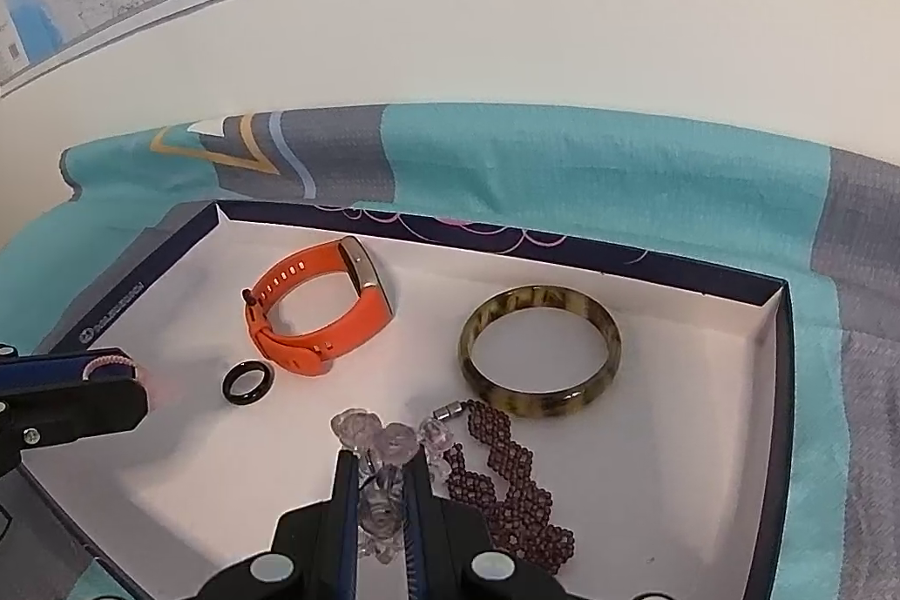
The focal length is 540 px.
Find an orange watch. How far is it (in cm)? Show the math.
Position in the image: (301, 354)
Opposite edges: (257, 348), (373, 266)
Apparent size = √((373 − 257)² + (348 − 266)²) = 142 px
Real size ≈ 5.9 cm
Distance from the camera = focal length × real size ÷ apparent size = 540 × 5.9 ÷ 142 = 22.4 cm
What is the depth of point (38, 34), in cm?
43.0
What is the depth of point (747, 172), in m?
0.206
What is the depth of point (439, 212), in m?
0.316
